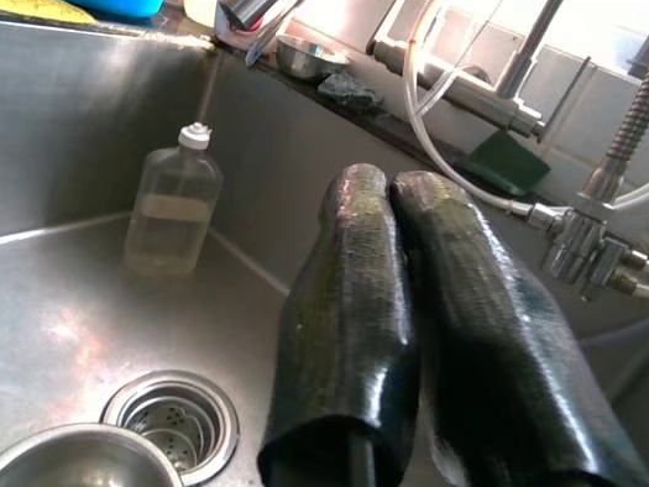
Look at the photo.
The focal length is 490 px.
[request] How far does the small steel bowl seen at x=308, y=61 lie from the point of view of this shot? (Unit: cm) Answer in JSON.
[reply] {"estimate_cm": 52.7}
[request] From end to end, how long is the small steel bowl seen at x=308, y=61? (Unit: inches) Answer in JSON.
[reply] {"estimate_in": 2.9}
